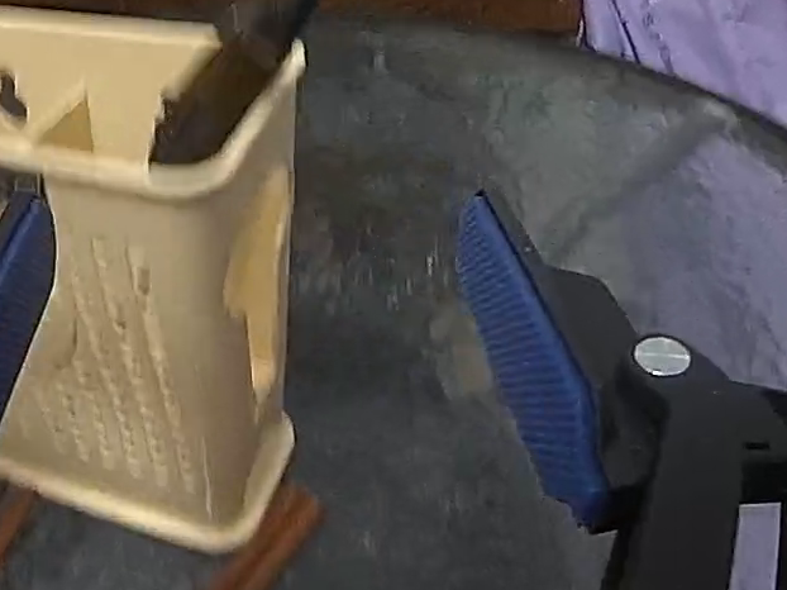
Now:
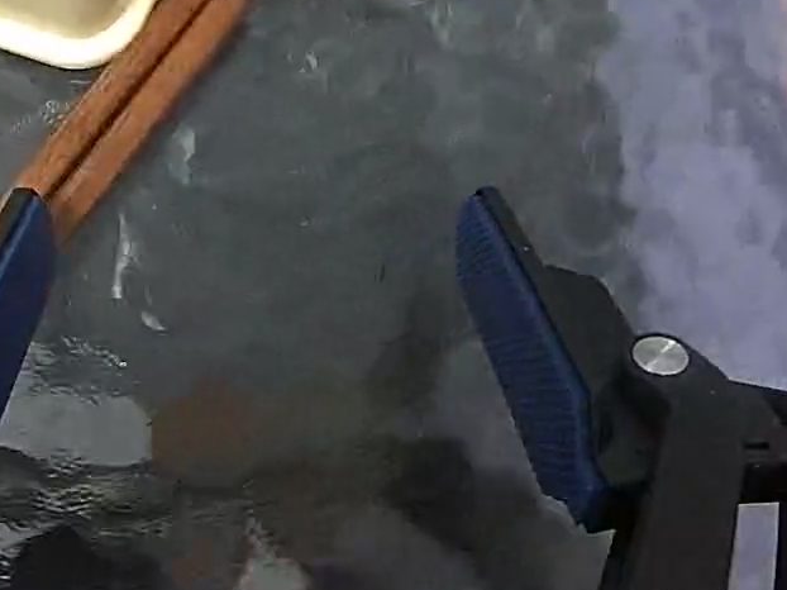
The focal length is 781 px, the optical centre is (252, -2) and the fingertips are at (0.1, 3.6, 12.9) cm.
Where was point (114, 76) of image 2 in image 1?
[241, 559]
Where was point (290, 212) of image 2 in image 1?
out of view
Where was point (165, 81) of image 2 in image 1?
[274, 555]
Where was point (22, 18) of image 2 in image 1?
[177, 520]
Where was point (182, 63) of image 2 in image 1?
[285, 546]
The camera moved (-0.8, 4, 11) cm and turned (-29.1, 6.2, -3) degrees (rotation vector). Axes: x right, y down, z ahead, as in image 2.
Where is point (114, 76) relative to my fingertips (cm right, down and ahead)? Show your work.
Match in image 1: (241, 559)
Lens distortion: noticeable, but triangulation still works here
Corrected for the turn = (241, 559) rotated by (29.1, -6.2, 3) degrees = (149, 87)
Parallax in x = 149 - 114 = 35 px
Pixels from centre = 149 - 252 = -103 px
Depth = (focal length · move right - pixels from centre · move ahead) / parallax = (781 · (-0.8) - (-103) · 11) / 35 = (-624.8 - (-1133)) / 35 = 508.2 / 35 = 14.5 cm
Right of the camera = (x - centre x) · depth / focal length = (114 - 252) · 14.5 / 781 = -2.6 cm
Down from the camera = (y - centre y) · depth / focal length = (76 - (-2)) · 14.5 / 781 = 1.4 cm
From the fingertips = (right, down, depth) - fingertips = (-2.6, 1.4, 14.5) - (0.1, 3.6, 12.9) = (-2.7, -2.2, 1.6) cm
Is that point where the fingertips would close? no
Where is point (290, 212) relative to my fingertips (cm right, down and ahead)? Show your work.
Match in image 1: out of view, so can't triangulate
Depth by eye ≈ 14.0 cm
Right of the camera = (x - centre x) · depth / focal length = (290 - 252) · 14.0 / 781 = 0.7 cm
Down from the camera = (y - centre y) · depth / focal length = (212 - (-2)) · 14.0 / 781 = 3.8 cm
From the fingertips = (right, down, depth) - fingertips = (0.7, 3.8, 14.0) - (0.1, 3.6, 12.9) = (0.6, 0.2, 1.1) cm
Is that point where the fingertips would close? maybe
